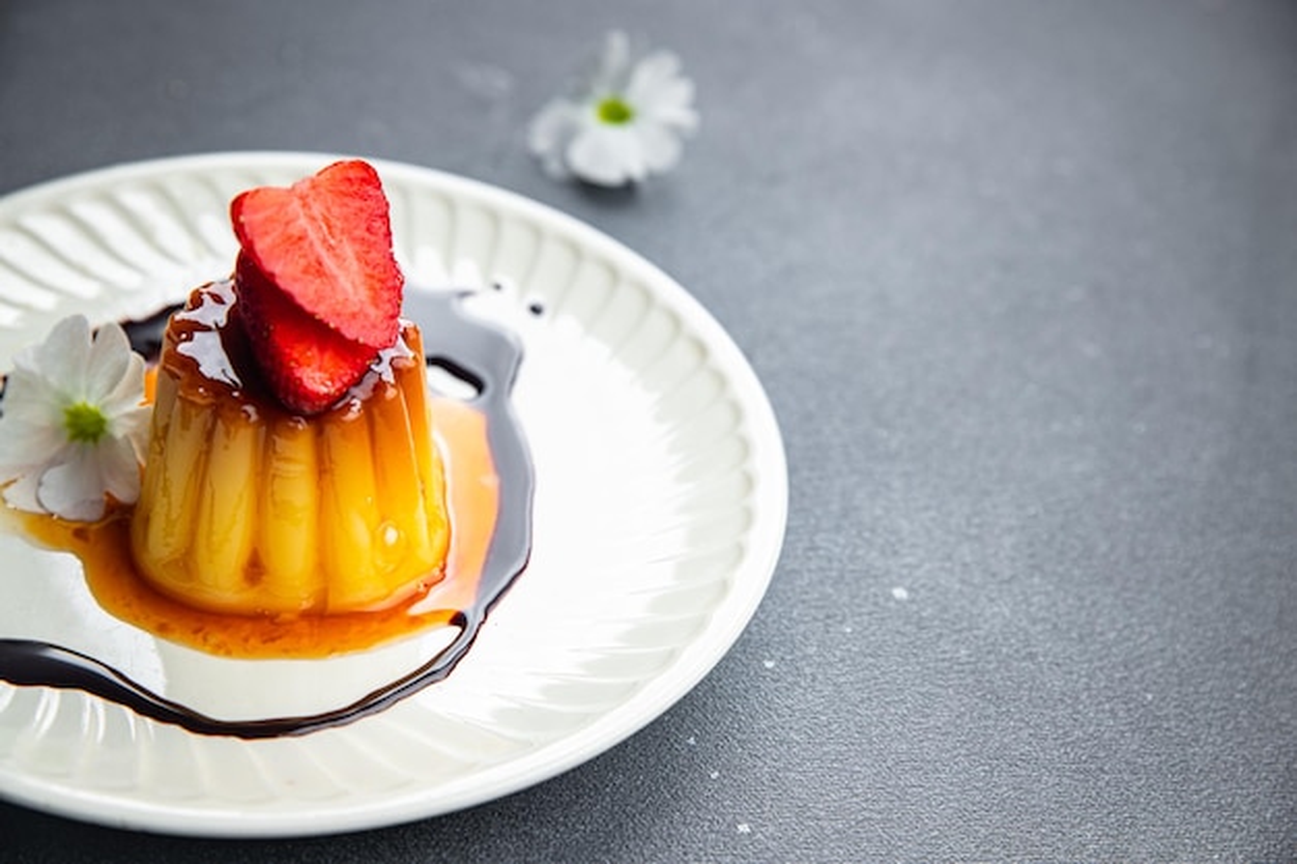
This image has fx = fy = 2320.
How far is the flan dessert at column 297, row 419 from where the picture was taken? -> 40.0 cm
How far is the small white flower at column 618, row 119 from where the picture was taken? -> 55.5 cm
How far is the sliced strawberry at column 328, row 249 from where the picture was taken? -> 38.7 cm
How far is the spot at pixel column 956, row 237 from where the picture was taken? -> 55.8 cm
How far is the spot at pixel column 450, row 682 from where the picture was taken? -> 39.4 cm
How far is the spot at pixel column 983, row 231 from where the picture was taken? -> 56.1 cm
